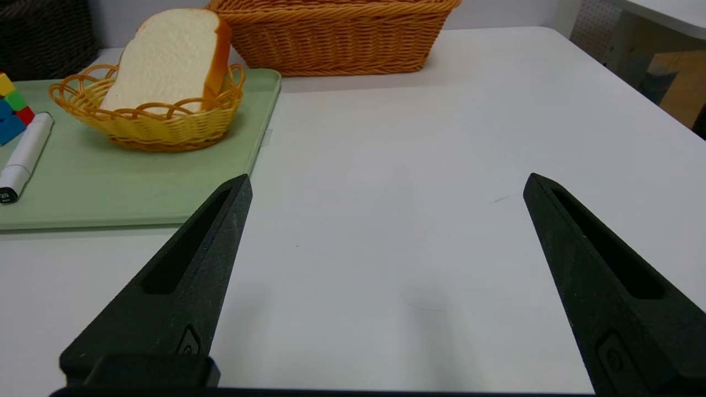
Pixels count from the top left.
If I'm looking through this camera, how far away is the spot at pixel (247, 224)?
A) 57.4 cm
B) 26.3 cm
B

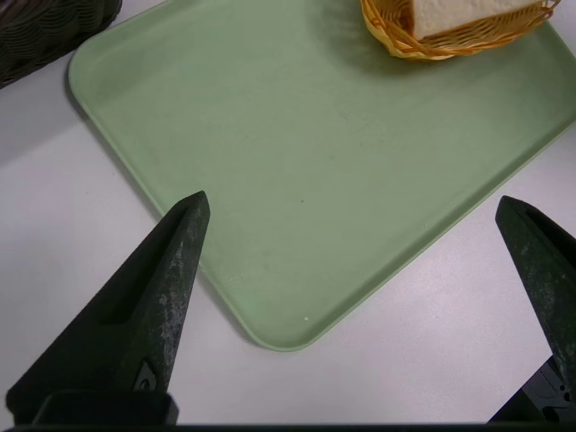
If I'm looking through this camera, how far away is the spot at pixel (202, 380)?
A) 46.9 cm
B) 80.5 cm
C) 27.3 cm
C

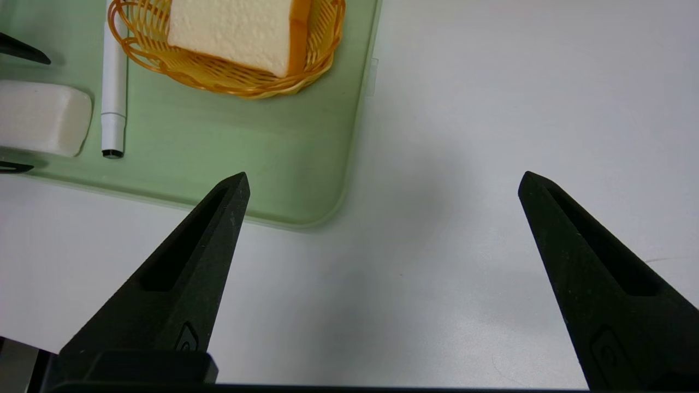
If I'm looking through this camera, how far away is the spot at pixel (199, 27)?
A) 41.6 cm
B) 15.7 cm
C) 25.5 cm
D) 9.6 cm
C

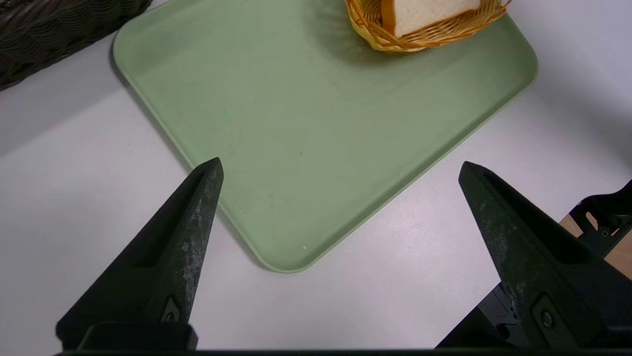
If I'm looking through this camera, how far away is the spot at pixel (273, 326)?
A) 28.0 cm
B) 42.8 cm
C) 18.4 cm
A

